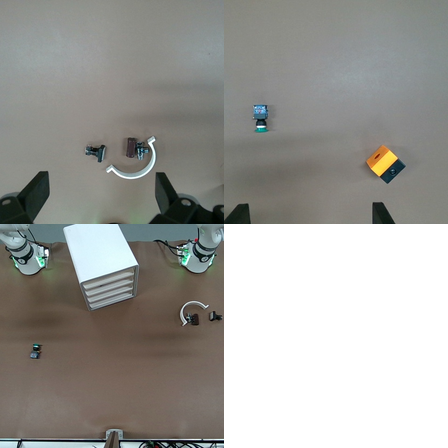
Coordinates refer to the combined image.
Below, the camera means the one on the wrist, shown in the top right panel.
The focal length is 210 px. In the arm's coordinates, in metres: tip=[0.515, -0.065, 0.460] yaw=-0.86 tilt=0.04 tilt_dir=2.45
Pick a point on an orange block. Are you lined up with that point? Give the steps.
Orange block: at (385, 163)
Spot straight below the gripper: (325, 131)
Gap right in the picture: about 0.160 m
Gap up in the picture: about -0.079 m
Picture right, in the arm's axes = (cos(yaw), sin(yaw)) = (cos(-0.86), sin(-0.86)) = (0.652, -0.758)
Picture up, in the arm's axes = (-sin(yaw), cos(yaw)) = (0.758, 0.652)
Move = gap right * picture right + gap up * picture up = 0.160 * (0.652, -0.758) + (-0.079) * (0.758, 0.652) = (0.044, -0.173) m
New position = tip + move = (0.515, -0.065) + (0.044, -0.173) = (0.559, -0.238) m
Distance to move = sqrt(0.044^2 + (-0.173)^2) = 0.179 m
Lined up (within 0.02 m)? 0.179 >= 0.02, so no
